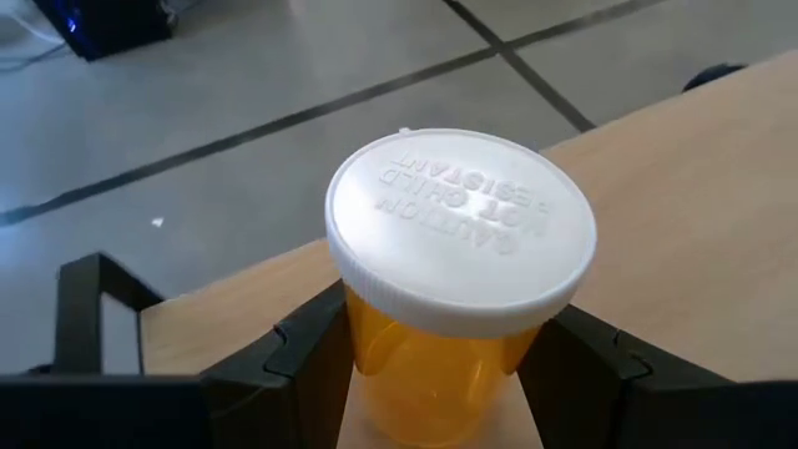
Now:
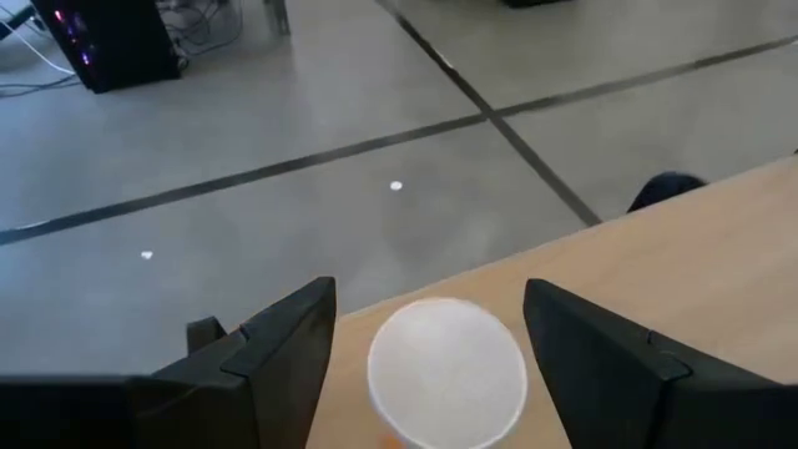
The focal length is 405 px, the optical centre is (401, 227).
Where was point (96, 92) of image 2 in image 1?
[88, 60]
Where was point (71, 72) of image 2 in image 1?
[60, 41]
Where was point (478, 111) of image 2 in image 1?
[487, 45]
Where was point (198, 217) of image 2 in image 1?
[206, 180]
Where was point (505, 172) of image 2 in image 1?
[520, 108]
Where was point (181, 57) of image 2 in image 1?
[170, 15]
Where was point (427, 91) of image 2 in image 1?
[431, 28]
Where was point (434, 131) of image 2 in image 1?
[441, 70]
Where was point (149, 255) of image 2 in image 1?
[159, 223]
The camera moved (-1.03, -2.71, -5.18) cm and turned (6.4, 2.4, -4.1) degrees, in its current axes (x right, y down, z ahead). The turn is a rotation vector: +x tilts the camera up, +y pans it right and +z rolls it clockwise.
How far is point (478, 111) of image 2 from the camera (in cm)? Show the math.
In image 1: (487, 45)
Lens distortion: small
With the camera's turn undone = (487, 45) rotated by (-6.4, -2.4, 4.1) degrees = (477, 104)
Shift in y = 104 − 111 = -7 px, too small to triangulate
Estimated depth ≈ 210.9 cm
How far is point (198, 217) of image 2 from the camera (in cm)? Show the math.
In image 1: (206, 180)
Lens distortion: small
With the camera's turn undone = (206, 180) rotated by (-6.4, -2.4, 4.1) degrees = (189, 210)
Shift in x = 189 − 198 = -9 px, too small to triangulate
Estimated depth ≈ 162.9 cm
